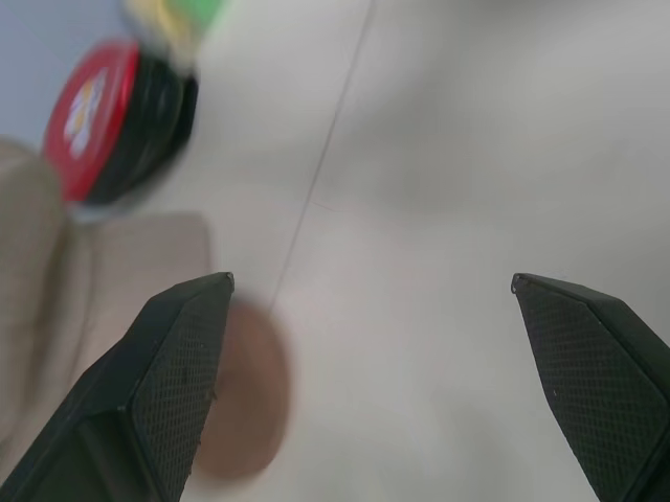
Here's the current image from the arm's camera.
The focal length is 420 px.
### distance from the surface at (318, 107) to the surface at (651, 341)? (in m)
about 0.310m

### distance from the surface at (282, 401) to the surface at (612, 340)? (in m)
about 0.259m

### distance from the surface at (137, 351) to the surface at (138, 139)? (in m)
about 0.447m

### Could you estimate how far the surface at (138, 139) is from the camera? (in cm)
about 44.6cm

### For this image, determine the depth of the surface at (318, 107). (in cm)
about 33.9cm

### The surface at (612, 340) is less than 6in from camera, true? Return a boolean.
true

